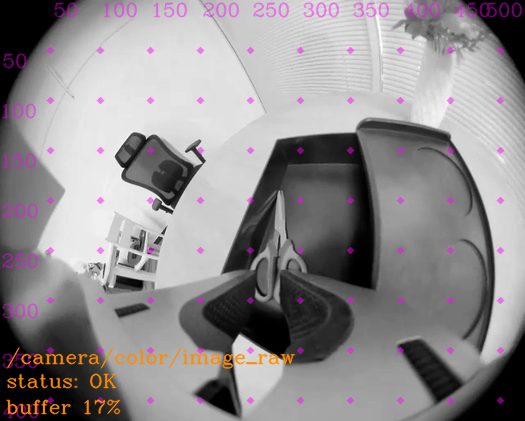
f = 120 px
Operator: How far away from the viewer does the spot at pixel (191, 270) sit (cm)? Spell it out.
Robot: twenty centimetres
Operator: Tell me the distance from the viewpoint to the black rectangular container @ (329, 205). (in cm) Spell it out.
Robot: fifteen centimetres
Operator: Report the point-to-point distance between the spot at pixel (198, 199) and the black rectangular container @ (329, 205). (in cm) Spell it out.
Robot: twenty-eight centimetres
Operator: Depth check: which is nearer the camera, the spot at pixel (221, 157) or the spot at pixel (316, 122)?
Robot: the spot at pixel (316, 122)
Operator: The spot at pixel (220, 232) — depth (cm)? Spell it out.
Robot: twenty-one centimetres
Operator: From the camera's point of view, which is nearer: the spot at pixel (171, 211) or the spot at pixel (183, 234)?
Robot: the spot at pixel (183, 234)
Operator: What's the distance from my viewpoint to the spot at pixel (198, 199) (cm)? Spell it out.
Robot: twenty-nine centimetres
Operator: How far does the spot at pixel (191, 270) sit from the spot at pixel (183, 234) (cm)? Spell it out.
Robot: nine centimetres
